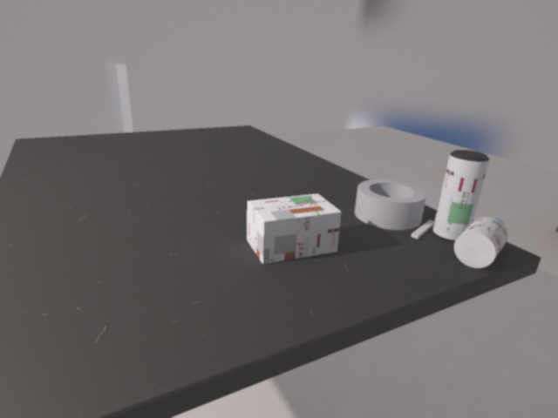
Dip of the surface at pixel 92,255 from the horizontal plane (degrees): 0°
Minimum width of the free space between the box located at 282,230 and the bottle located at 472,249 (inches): 6.3 in
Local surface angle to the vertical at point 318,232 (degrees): 0°
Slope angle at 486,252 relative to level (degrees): 90°
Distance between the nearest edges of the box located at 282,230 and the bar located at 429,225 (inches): 5.4 in
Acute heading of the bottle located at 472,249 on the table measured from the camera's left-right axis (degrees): 49°
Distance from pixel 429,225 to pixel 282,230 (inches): 11.0 in
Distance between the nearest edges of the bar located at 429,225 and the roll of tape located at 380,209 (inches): 0.3 in
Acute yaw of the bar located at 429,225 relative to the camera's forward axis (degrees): 40°
